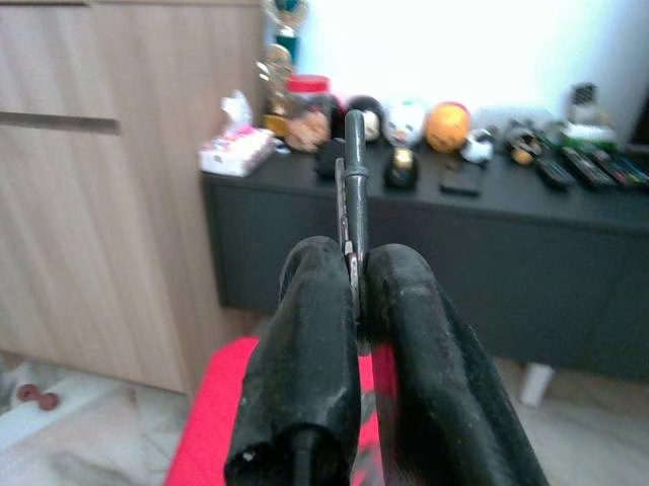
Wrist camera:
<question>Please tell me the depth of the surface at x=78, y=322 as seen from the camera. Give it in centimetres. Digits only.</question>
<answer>87.2</answer>
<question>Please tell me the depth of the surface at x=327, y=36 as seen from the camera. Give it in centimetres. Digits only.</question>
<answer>99.4</answer>
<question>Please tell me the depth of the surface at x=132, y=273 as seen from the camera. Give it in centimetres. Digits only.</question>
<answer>75.3</answer>
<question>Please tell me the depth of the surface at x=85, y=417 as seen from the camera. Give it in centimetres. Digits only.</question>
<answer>94.7</answer>
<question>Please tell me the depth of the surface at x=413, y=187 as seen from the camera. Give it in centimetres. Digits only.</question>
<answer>77.4</answer>
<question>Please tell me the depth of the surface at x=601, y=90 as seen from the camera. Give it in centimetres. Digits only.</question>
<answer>91.5</answer>
